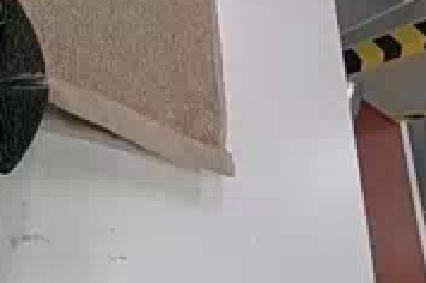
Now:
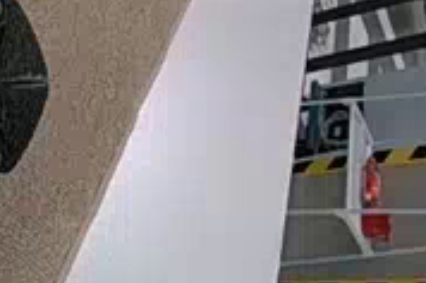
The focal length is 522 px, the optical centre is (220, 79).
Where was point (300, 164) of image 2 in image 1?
out of view
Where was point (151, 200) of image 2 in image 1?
out of view
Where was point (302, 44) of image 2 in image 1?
out of view
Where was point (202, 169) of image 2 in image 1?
out of view
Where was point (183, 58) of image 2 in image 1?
out of view
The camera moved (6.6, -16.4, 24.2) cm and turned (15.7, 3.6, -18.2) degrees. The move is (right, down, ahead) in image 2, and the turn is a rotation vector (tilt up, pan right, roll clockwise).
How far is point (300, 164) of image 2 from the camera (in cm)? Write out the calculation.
Same point in image 1: out of view, so can't triangulate
Estimated depth ≈ 252.6 cm
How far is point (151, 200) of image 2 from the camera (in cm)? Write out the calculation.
Same point in image 1: out of view, so can't triangulate
Estimated depth ≈ 30.5 cm
